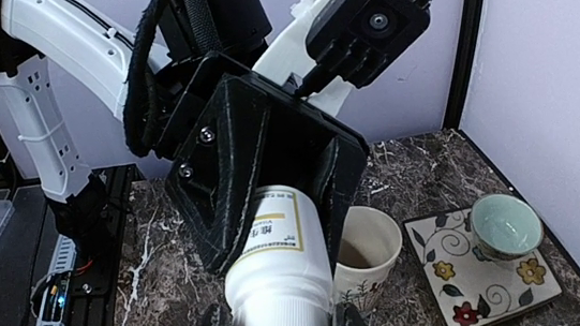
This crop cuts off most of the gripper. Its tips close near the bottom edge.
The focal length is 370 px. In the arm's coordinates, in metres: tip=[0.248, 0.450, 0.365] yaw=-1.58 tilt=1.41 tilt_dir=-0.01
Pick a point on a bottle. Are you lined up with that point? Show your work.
Bottle: at (279, 283)
Where the gripper would land if lowered straight down: (280, 320)
Offset right in the picture ~ 0.000 m
Offset up in the picture ~ 0.006 m
Picture right, in the arm's axes = (cos(yaw), sin(yaw)) = (cos(-1.58), sin(-1.58)) = (-0.009, -1.000)
Picture up, in the arm's axes = (-sin(yaw), cos(yaw)) = (1.000, -0.009)
Move = offset right * picture right + offset up * picture up = 0.000 * (-0.009, -1.000) + 0.006 * (1.000, -0.009) = (0.006, 0.000) m
New position = tip + move = (0.248, 0.450) + (0.006, 0.000) = (0.254, 0.450) m
Length of the move = sqrt(0.006**2 + 0.000**2) = 0.006 m
Lined up (within 0.02 m)? 0.006 < 0.02, so yes
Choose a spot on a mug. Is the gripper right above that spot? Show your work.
Mug: at (371, 235)
Where the gripper would land if lowered straight down: (280, 320)
Offset right in the picture ~ 0.101 m
Offset up in the picture ~ 0.227 m
Picture right, in the arm's axes = (cos(yaw), sin(yaw)) = (cos(-1.58), sin(-1.58)) = (-0.009, -1.000)
Picture up, in the arm's axes = (-sin(yaw), cos(yaw)) = (1.000, -0.009)
Move = offset right * picture right + offset up * picture up = 0.101 * (-0.009, -1.000) + 0.227 * (1.000, -0.009) = (0.226, -0.103) m
New position = tip + move = (0.248, 0.450) + (0.226, -0.103) = (0.474, 0.347) m
Length of the move = sqrt(0.226**2 + (-0.103)**2) = 0.248 m
Lined up (within 0.02 m)? 0.248 >= 0.02, so no
